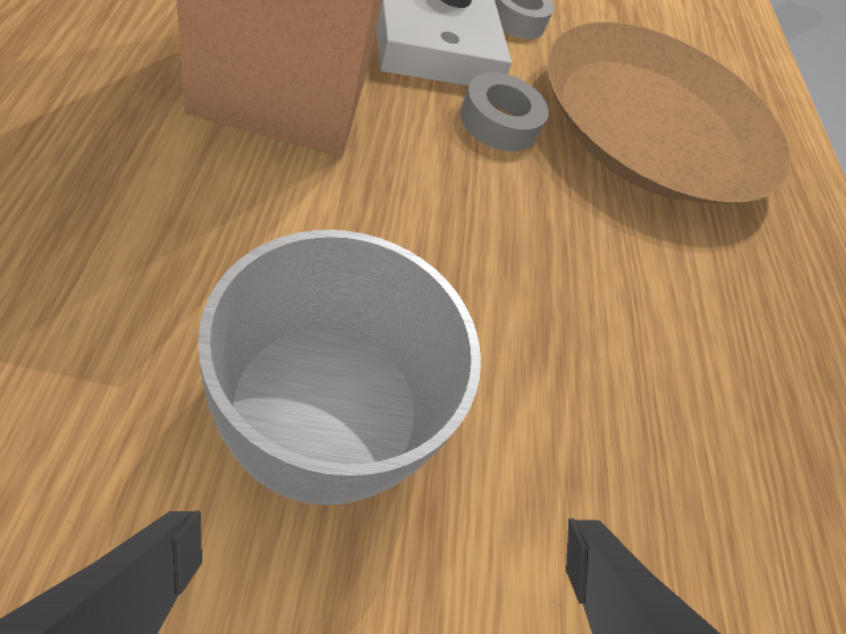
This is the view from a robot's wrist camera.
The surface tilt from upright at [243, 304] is 5 degrees.
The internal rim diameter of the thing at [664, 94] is 19 centimetres.
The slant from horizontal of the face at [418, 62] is 90 degrees.
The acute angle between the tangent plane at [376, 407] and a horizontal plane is 0 degrees.
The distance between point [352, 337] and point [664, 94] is 36 centimetres.
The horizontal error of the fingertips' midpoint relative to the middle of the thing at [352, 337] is 8 centimetres.
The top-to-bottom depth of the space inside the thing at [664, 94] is 2 centimetres.
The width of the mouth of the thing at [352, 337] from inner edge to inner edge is 10 centimetres.
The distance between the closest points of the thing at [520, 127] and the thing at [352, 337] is 17 centimetres.
